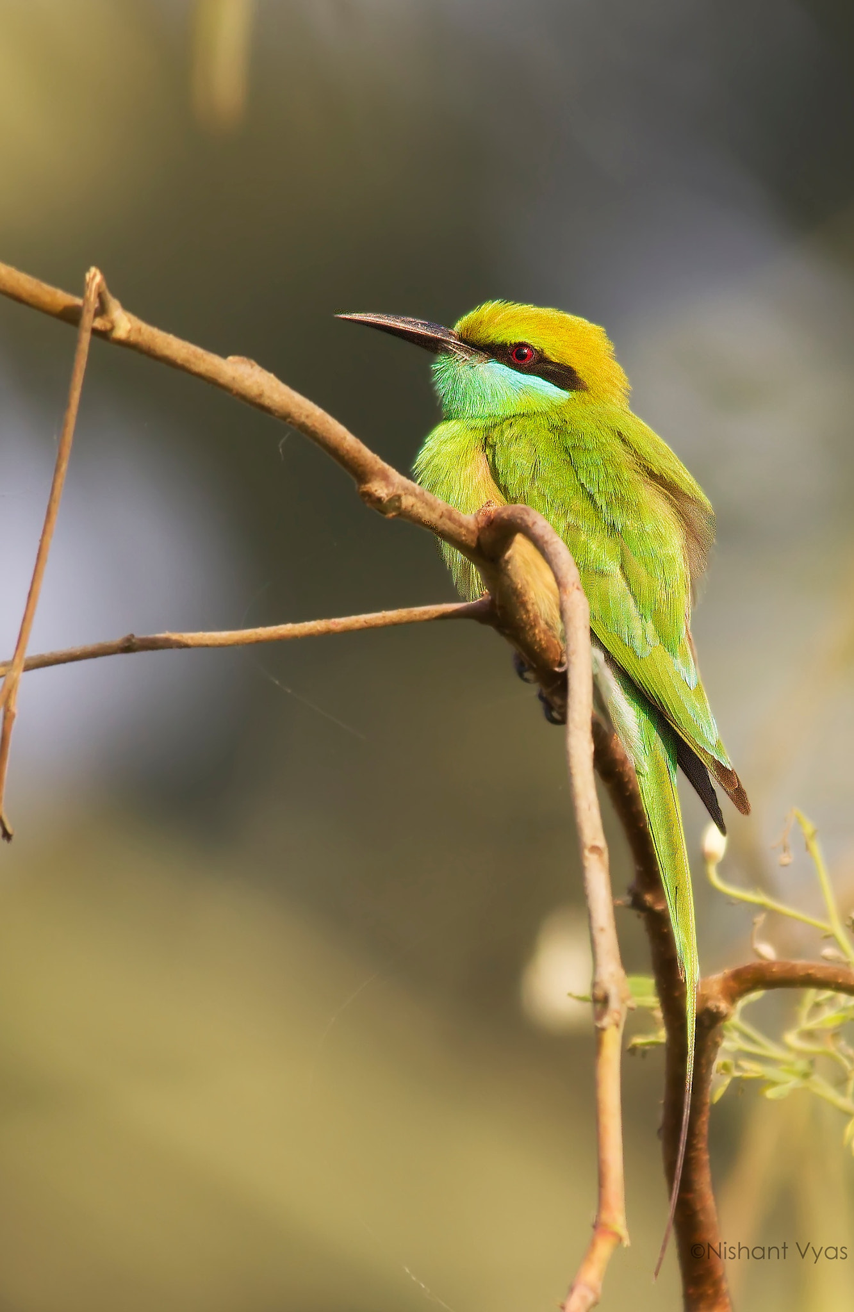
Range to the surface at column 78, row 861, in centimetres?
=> The surface at column 78, row 861 appears at a camera distance of 41.9 cm.
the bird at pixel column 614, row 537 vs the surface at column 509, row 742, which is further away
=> Comparing the surface at column 509, row 742 and the bird at pixel column 614, row 537, the more distant object is the surface at column 509, row 742.
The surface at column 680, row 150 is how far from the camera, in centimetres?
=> The camera is separated from the surface at column 680, row 150 by 42.6 cm.
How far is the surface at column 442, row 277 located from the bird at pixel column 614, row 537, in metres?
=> The bird at pixel column 614, row 537 lies at a distance from the surface at column 442, row 277 of about 0.131 m.
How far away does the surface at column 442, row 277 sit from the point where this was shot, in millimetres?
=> The surface at column 442, row 277 lies at roughly 426 mm from the camera.
